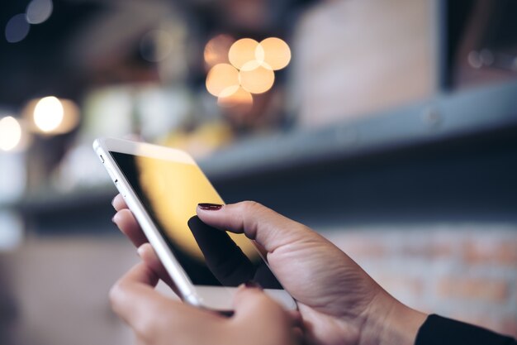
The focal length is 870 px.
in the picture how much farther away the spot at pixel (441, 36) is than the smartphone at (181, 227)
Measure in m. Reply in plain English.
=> Measured from the camera, the spot at pixel (441, 36) sits behind the smartphone at (181, 227) by 0.232 m.
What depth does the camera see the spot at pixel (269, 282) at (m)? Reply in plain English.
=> The distance between the lens and the spot at pixel (269, 282) is 0.517 m.
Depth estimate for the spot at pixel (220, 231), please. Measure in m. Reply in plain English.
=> In this image, the depth of the spot at pixel (220, 231) is roughly 0.514 m.
